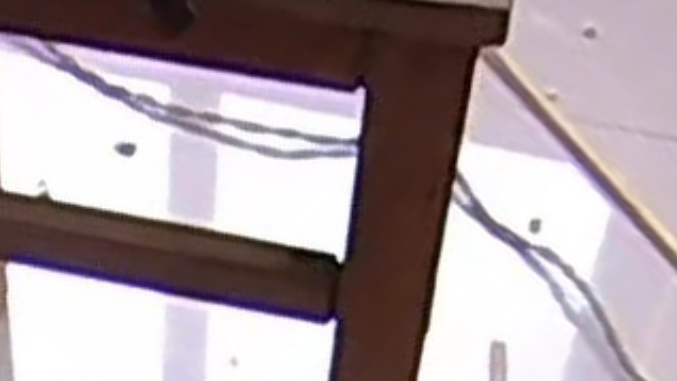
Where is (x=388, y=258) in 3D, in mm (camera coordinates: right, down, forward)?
(21, 29, 694)

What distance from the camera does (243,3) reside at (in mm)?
618

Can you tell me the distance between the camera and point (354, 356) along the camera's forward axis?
28.64 inches

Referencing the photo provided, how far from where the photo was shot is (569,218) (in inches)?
47.41

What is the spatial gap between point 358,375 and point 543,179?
53.4 cm

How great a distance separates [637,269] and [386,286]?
0.51m

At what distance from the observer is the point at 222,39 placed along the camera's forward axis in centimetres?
63.1

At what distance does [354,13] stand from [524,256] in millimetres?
592

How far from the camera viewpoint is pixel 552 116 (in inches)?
50.61

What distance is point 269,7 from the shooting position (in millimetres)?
617

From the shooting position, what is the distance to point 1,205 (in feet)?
2.40

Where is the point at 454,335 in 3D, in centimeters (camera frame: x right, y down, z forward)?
(7.8, 9.7, 109.1)

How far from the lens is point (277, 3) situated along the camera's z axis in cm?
61.6

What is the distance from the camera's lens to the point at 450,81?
0.63 meters

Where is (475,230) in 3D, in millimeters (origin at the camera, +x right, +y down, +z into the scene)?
(100, 29, 1177)
